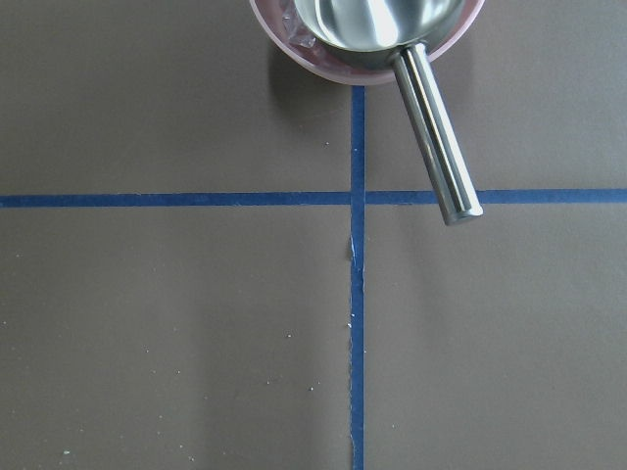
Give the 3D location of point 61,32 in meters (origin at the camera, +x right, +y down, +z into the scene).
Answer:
(-0.204, -0.161, 0.362)

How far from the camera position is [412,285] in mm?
335

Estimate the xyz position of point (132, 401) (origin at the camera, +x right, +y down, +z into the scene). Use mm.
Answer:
(-143, 133, 357)

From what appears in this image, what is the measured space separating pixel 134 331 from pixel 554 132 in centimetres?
34.9

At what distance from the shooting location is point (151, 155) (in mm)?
355

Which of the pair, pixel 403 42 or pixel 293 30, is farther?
pixel 293 30

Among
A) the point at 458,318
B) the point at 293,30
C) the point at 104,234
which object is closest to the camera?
the point at 293,30

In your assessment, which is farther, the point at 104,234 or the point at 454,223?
the point at 104,234

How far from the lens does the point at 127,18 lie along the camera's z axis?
14.04 inches

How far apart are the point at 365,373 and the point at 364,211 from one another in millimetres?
121

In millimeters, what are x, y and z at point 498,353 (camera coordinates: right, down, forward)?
(133, 87, 329)

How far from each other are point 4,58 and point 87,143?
10.2cm

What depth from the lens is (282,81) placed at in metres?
0.344

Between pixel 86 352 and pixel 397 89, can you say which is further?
pixel 86 352

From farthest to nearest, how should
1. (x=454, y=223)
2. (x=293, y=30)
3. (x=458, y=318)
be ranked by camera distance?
(x=458, y=318) → (x=293, y=30) → (x=454, y=223)

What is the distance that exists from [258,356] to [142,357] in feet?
0.303

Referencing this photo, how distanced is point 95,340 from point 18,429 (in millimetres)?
101

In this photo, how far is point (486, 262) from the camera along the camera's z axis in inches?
12.98

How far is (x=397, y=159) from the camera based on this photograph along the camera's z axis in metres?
0.336

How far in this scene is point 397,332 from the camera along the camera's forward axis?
0.336 m

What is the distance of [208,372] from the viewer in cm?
35.0

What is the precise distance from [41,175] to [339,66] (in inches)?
10.06

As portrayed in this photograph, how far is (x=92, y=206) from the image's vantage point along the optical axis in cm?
36.0
